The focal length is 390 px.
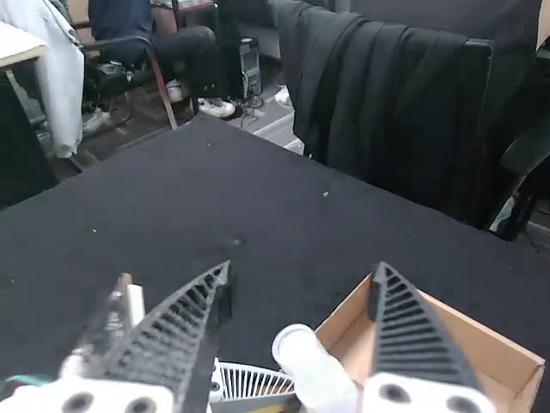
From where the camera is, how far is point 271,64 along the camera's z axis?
6.918 feet

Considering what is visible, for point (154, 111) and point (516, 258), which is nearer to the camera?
point (516, 258)

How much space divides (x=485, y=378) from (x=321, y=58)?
19.09 inches

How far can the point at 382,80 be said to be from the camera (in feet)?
1.908

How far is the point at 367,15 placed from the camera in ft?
2.114

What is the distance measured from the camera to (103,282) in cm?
43.9

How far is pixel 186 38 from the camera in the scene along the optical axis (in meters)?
1.751

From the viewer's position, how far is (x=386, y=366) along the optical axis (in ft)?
0.270

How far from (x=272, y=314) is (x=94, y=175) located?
1.192ft

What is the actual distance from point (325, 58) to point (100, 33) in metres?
1.366

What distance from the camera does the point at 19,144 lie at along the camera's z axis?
1.383 m

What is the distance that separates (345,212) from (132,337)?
421 mm

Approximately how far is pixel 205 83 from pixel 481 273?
5.602 feet

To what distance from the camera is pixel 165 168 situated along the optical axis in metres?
0.590

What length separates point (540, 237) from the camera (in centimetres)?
119.3

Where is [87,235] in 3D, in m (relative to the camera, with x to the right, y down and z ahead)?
(-0.233, 0.043, 0.497)

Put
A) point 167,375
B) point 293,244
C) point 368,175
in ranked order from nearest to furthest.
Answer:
point 167,375
point 293,244
point 368,175

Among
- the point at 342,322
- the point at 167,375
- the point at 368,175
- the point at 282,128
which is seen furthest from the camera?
the point at 282,128

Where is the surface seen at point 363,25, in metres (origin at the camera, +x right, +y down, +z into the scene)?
(0.140, -0.263, 0.585)

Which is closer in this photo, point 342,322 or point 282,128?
point 342,322

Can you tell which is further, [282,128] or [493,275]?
[282,128]

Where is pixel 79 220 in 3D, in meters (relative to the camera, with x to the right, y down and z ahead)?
(-0.252, 0.025, 0.517)

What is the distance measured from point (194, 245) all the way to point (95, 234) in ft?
0.440
